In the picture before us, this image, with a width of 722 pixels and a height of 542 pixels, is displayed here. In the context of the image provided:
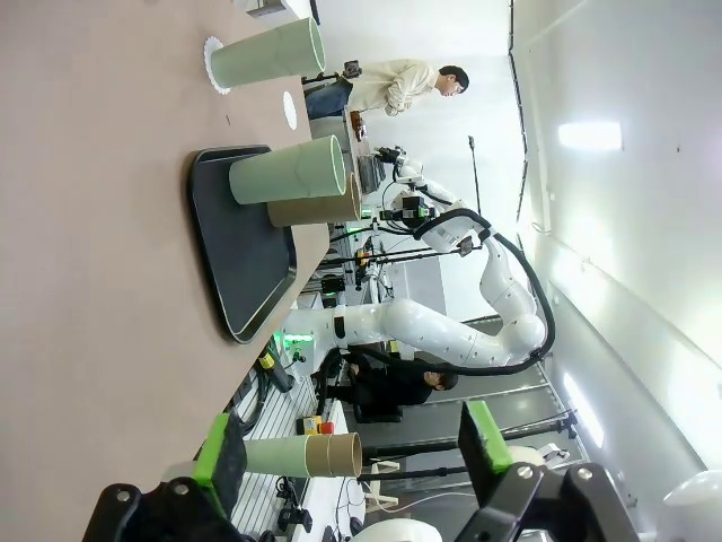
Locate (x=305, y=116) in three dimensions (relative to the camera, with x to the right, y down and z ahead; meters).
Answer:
(-0.145, -0.434, 1.061)

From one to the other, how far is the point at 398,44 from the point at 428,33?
250mm

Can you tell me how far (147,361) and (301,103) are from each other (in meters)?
0.895

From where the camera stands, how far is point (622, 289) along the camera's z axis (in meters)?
2.667

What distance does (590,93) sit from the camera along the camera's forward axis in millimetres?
2583

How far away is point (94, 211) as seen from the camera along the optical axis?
0.293m

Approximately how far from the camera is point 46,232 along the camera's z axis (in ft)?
0.783

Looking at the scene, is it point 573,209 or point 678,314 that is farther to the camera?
point 573,209

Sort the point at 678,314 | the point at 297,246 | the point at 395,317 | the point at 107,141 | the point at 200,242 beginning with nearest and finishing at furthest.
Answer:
the point at 107,141, the point at 200,242, the point at 297,246, the point at 395,317, the point at 678,314

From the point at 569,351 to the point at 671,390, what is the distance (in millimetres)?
1700

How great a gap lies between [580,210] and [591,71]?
1.212 meters

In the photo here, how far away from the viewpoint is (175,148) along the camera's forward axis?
16.87 inches

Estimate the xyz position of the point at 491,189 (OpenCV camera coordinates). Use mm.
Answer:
(1176, -758, 3433)

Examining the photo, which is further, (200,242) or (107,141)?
(200,242)

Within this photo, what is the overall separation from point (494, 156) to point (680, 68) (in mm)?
1883

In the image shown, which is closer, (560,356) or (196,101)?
(196,101)

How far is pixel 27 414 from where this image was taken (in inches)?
7.73

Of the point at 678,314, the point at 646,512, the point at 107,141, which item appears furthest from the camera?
the point at 646,512

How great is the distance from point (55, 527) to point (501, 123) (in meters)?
3.652

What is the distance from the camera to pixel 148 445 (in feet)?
1.045

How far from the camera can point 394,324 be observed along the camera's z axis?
3.337 ft

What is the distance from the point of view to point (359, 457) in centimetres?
73.8

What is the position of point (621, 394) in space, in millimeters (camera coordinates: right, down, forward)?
(2166, 983, 2784)
